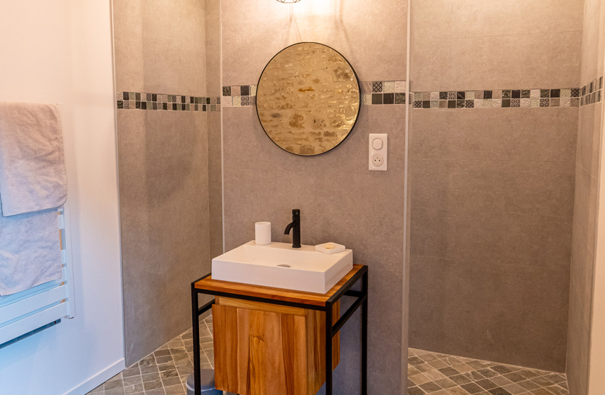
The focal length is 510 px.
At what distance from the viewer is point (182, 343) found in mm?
3385

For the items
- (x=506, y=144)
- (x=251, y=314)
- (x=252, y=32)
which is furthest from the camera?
(x=506, y=144)

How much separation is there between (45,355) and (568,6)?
3.28 meters

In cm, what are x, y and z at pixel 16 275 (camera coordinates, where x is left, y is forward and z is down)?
(126, 224, 35)

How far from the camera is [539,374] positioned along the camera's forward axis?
2998mm

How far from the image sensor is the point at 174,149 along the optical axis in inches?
130

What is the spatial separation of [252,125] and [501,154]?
1470 mm

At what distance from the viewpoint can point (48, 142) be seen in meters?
2.36

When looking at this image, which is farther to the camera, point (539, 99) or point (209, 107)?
point (209, 107)

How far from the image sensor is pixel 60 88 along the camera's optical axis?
2527 millimetres

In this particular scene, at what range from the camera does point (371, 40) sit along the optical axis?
229 cm

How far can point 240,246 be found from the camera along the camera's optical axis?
98.3 inches

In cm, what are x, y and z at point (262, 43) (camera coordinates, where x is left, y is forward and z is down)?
(20, 247, -75)

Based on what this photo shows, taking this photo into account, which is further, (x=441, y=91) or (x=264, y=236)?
(x=441, y=91)

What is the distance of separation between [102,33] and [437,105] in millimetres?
1951

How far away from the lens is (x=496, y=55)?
289cm

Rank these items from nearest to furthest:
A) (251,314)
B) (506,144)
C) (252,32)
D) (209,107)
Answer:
(251,314) → (252,32) → (506,144) → (209,107)

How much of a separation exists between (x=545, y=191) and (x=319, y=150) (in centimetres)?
140

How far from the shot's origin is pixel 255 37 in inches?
97.6

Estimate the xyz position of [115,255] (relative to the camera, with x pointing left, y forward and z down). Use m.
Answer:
(1.09, 2.93, 0.33)

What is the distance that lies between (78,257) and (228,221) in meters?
0.82

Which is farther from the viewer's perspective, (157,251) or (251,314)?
(157,251)

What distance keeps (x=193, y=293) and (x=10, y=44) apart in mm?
1380
